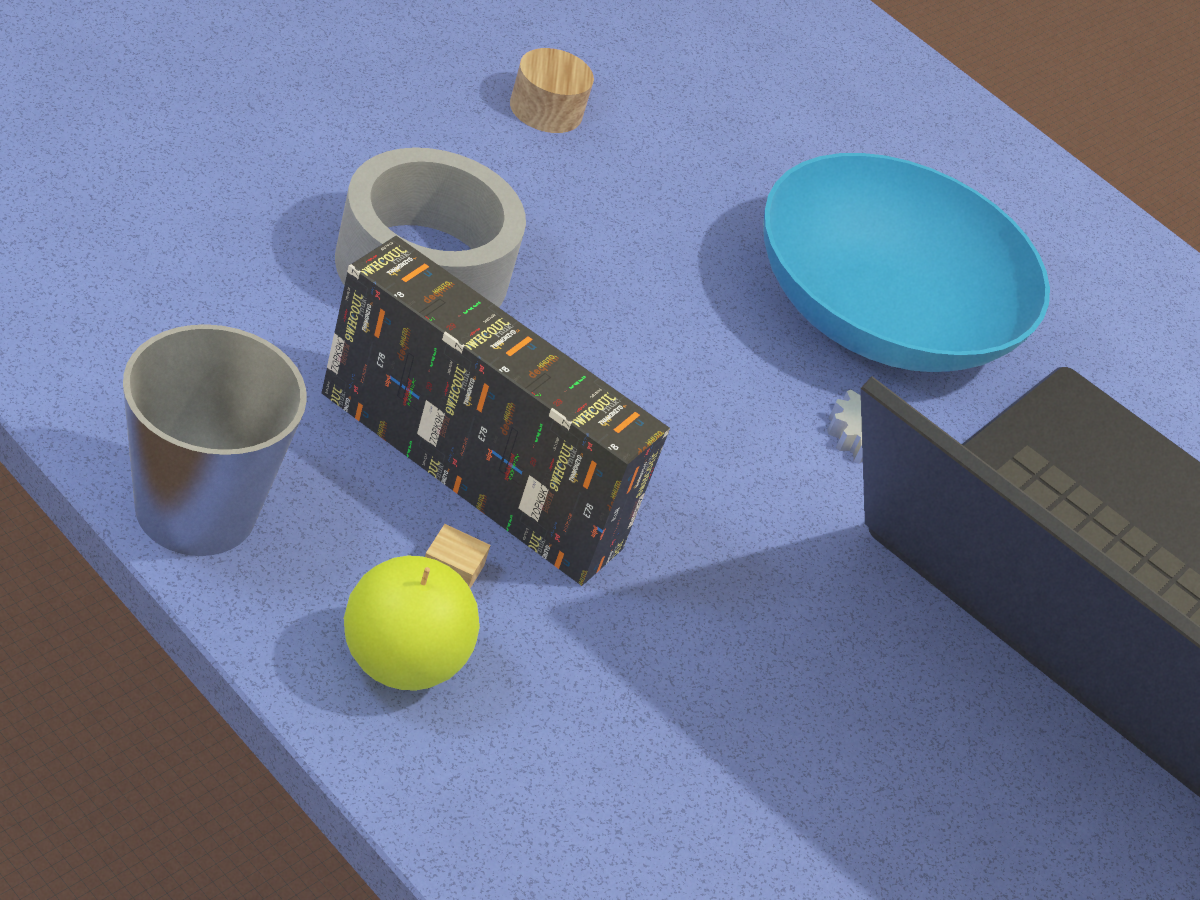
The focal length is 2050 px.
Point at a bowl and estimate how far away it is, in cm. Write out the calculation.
Location: (903, 262)
Edge pixels: (766, 204), (1038, 325)
Size in the image = sqrt((1038 - 766)^2 + (325 - 204)^2) = 298 px
True size: about 17.8 cm
Depth = focal length * true size / size in the image = 2050 * 17.8 / 298 = 122.4 cm
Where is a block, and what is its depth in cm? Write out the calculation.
Location: (459, 552)
Edge pixels: (435, 539), (481, 567)
Size in the image = sqrt((481 - 435)^2 + (567 - 539)^2) = 54 px
True size: about 2.7 cm
Depth = focal length * true size / size in the image = 2050 * 2.7 / 54 = 102.5 cm
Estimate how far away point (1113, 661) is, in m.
0.975
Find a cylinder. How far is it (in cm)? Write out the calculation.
Location: (551, 90)
Edge pixels: (541, 130), (562, 51)
Size in the image = sqrt((562 - 541)^2 + (130 - 51)^2) = 82 px
True size: about 5.5 cm
Depth = focal length * true size / size in the image = 2050 * 5.5 / 82 = 137.5 cm
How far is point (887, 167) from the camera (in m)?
1.285
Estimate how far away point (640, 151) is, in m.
1.305
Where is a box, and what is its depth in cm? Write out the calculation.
Location: (491, 409)
Edge pixels: (340, 306), (636, 514)
Size in the image = sqrt((636 - 340)^2 + (514 - 306)^2) = 362 px
True size: about 18.4 cm
Depth = focal length * true size / size in the image = 2050 * 18.4 / 362 = 104.2 cm
